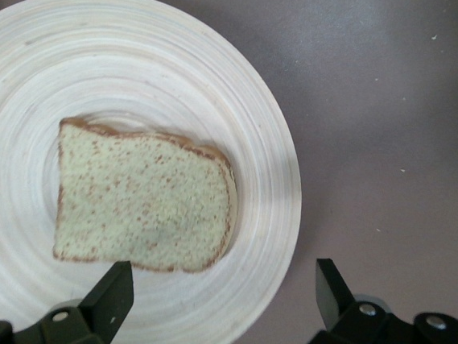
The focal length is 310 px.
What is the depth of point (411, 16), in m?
0.24
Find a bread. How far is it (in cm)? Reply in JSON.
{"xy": [147, 199], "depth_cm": 24.6}
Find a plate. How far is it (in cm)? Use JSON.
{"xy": [120, 60], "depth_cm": 23.2}
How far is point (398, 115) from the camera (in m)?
0.26
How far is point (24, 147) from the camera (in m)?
0.26
